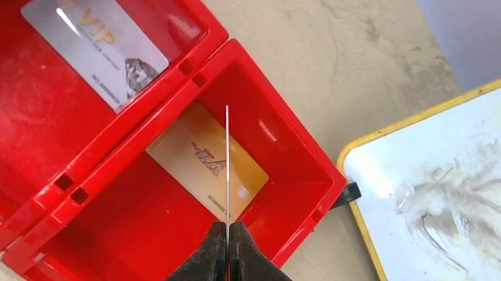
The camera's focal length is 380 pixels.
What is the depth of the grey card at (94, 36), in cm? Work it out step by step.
Physical size ≈ 5.4 cm
Edge pixels: (67, 63), (123, 9)
Size in pixels = √((123 − 67)² + (63 − 9)²) = 78 px
Depth = focal length × physical size ÷ size in pixels = 380 × 5.4 ÷ 78 = 26.3 cm
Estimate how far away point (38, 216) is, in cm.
18.1
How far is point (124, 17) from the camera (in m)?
0.259
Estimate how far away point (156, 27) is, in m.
0.250
